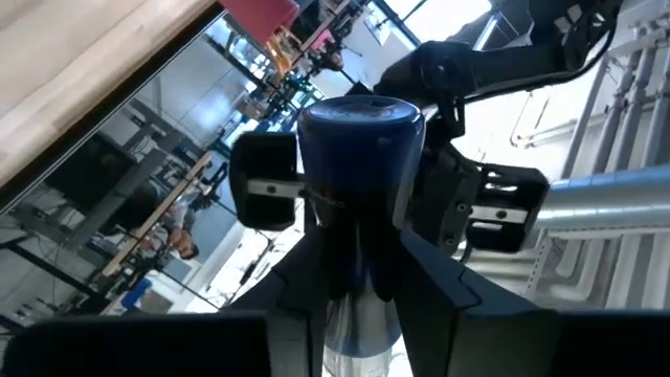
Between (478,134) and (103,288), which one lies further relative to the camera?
(478,134)

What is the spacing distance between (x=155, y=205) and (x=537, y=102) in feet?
11.842

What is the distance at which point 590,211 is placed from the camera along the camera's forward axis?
6.882ft

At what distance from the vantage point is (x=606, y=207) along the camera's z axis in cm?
204.0

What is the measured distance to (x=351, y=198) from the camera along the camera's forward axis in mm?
88

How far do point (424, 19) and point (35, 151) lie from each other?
4.267 meters

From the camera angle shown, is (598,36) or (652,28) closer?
(598,36)

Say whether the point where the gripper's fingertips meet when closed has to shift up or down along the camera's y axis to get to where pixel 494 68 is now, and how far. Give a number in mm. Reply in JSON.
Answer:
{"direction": "up", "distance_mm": 134}

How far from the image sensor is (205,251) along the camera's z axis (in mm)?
3279

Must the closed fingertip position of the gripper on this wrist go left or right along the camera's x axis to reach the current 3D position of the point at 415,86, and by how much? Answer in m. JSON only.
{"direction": "right", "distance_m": 0.060}

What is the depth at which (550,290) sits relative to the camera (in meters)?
2.237

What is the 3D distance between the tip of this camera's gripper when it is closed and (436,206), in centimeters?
10.1

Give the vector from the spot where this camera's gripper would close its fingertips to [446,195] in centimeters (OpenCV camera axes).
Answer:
(5.4, -1.3, 8.6)

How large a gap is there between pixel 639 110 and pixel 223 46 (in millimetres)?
3671

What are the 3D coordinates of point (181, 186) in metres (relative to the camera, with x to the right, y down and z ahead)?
(-1.225, 0.014, 2.743)

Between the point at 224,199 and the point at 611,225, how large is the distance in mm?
3023

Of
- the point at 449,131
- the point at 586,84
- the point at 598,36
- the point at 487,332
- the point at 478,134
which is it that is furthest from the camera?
the point at 478,134

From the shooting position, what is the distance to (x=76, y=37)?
1.130ft

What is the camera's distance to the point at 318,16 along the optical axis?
358.1 cm

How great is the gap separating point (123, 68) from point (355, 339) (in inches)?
20.59

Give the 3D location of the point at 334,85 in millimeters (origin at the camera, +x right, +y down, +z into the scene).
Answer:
(11, -1144, 3912)

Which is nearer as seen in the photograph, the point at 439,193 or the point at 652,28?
the point at 439,193

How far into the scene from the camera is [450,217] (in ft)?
0.650

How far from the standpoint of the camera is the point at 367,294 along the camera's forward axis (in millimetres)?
96

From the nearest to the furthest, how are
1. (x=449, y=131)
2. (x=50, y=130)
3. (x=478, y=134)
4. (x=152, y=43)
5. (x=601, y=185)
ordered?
(x=449, y=131), (x=50, y=130), (x=152, y=43), (x=601, y=185), (x=478, y=134)

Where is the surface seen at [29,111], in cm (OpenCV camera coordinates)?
(-32.9, -8.0, 36.6)

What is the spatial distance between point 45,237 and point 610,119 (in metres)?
4.198
